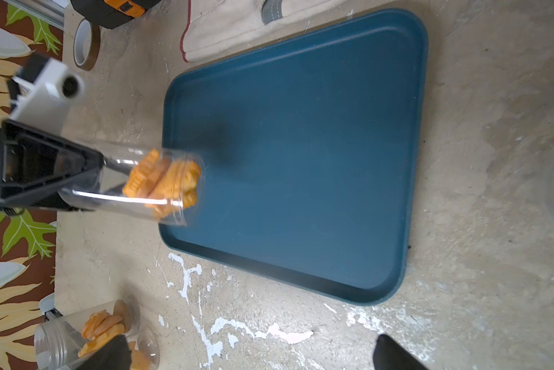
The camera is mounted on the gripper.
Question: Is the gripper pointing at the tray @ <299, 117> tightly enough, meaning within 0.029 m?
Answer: no

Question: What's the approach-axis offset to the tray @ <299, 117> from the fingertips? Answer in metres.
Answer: 0.194

